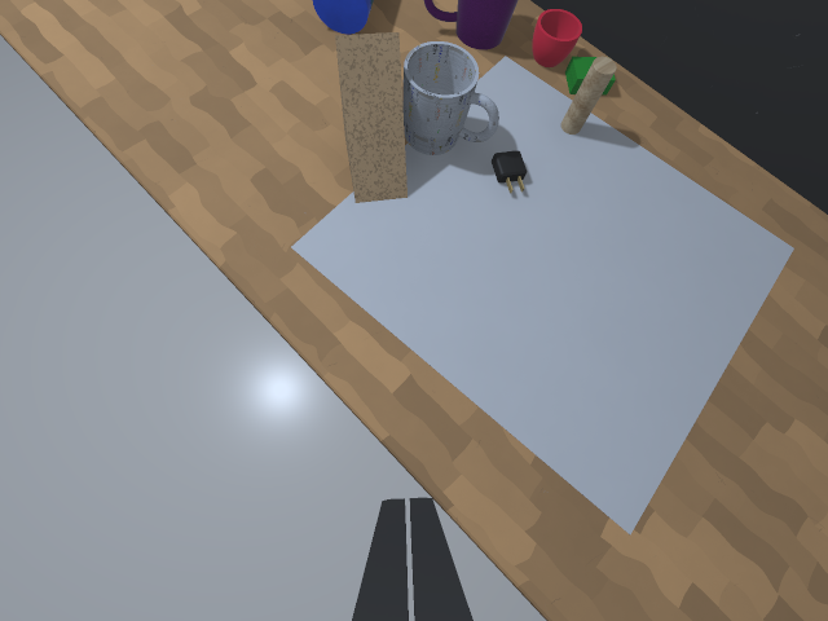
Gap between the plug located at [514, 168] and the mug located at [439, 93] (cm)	1.8
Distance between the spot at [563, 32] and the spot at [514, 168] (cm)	21.3
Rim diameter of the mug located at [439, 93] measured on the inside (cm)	6.4
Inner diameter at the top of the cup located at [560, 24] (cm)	4.5
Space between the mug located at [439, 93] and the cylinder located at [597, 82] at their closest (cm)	10.0
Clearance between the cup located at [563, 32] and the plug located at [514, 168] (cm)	14.1
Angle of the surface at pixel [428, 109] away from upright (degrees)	2
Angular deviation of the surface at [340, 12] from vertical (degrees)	0
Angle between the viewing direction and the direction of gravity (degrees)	21
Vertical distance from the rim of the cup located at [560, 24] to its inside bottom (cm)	3.7
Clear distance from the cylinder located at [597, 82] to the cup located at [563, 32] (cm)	7.0
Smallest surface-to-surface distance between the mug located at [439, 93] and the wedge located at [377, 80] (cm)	0.6
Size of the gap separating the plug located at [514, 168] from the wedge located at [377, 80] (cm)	9.7
